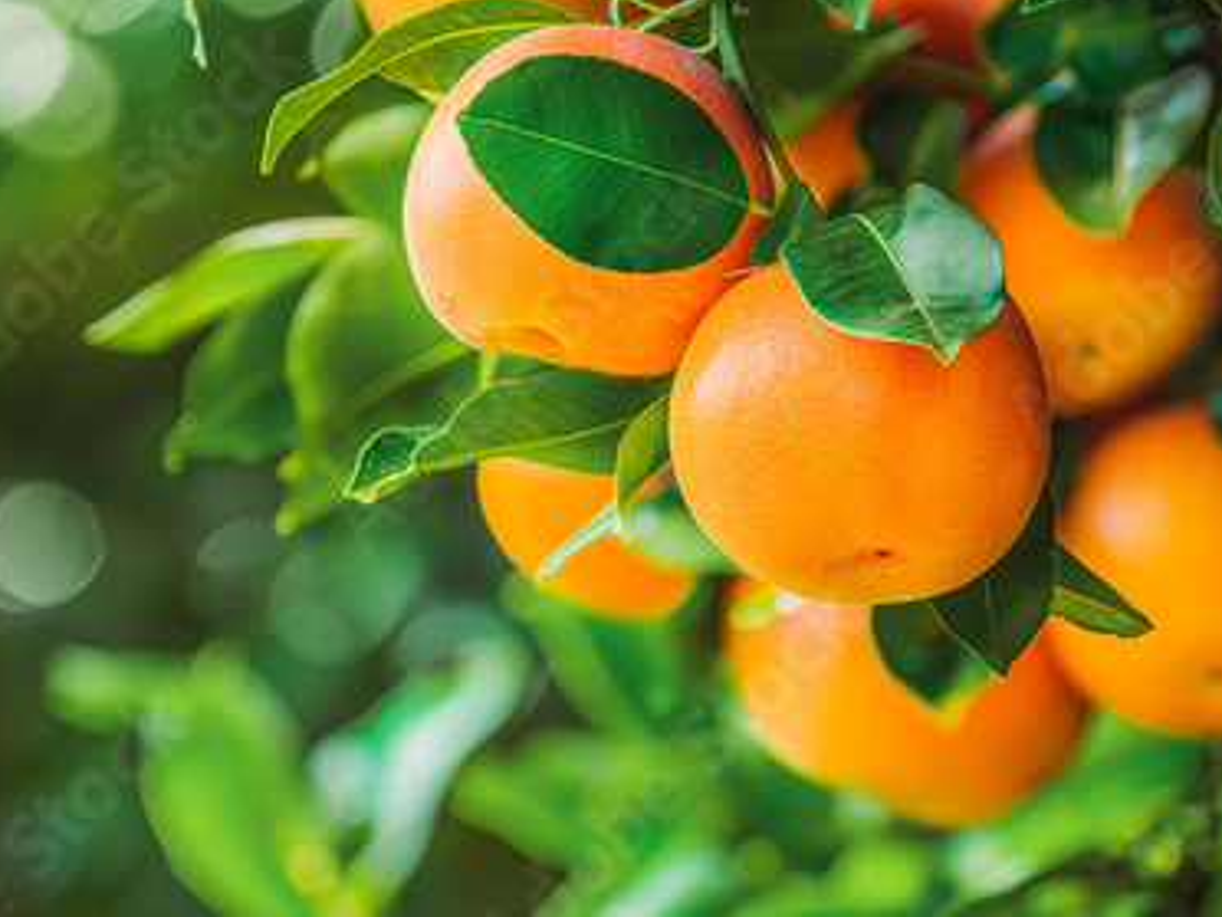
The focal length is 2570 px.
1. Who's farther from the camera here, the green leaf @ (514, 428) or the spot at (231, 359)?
The spot at (231, 359).
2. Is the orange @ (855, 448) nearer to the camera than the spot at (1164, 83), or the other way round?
The orange @ (855, 448).
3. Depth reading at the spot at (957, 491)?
48.6 cm.
